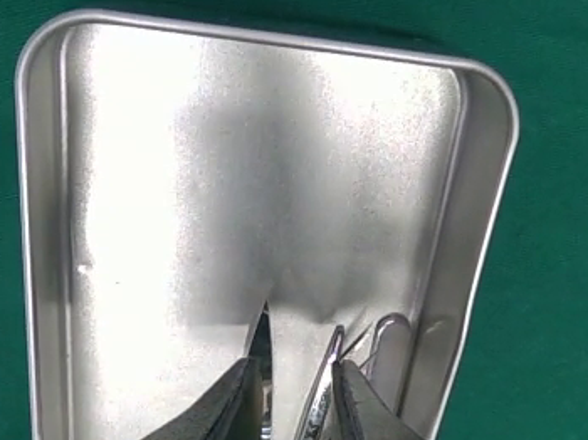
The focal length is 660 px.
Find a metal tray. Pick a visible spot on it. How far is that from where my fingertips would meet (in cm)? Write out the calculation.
Where the fingertips would meet: pixel (298, 370), depth ≈ 14.9 cm
Metal tray: pixel (214, 170), depth ≈ 14.7 cm
Forward = object depth - fingertip depth = 14.7 - 14.9 = -0.2 cm
Right of the fingertips ≈ -1.9 cm
Down from the fingertips ≈ -4.5 cm
Total distance = √(forward² + right² + down²) = √((-0.2)² + (-1.9)² + (-4.5)²) = 4.9 cm
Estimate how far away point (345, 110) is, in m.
0.144
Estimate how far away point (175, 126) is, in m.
0.142
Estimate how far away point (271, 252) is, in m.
0.158
